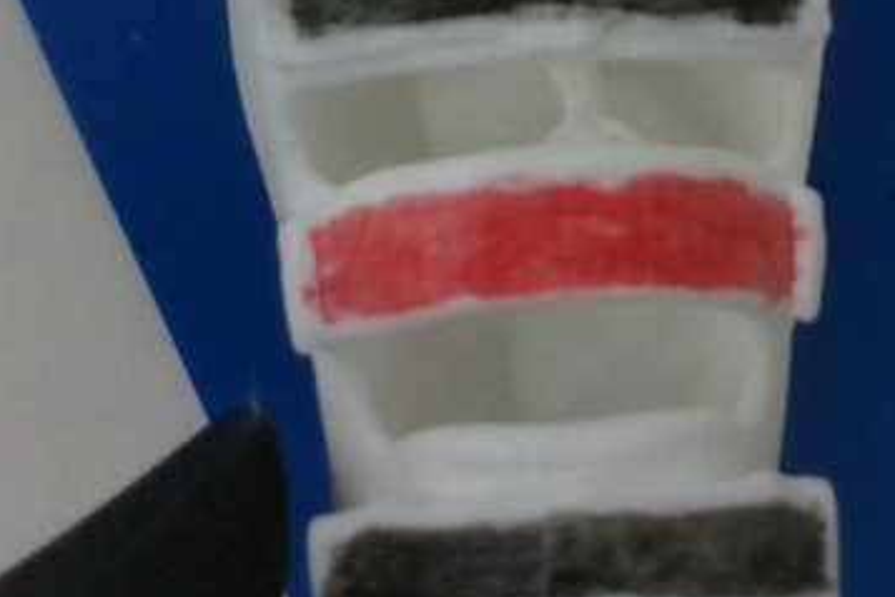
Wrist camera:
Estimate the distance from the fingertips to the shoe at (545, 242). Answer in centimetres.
4.1 cm
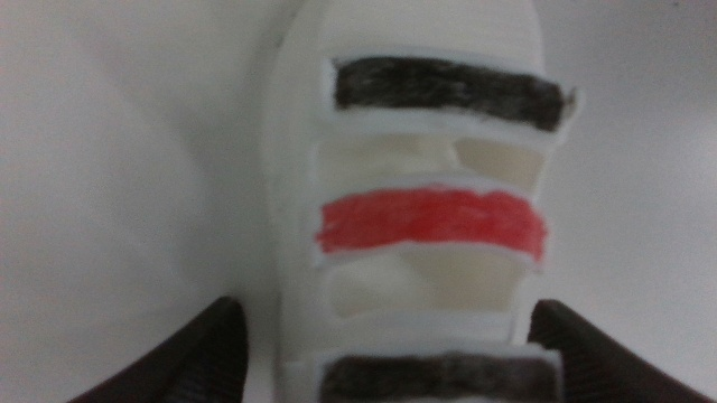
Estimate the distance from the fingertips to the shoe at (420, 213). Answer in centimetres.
5.4 cm
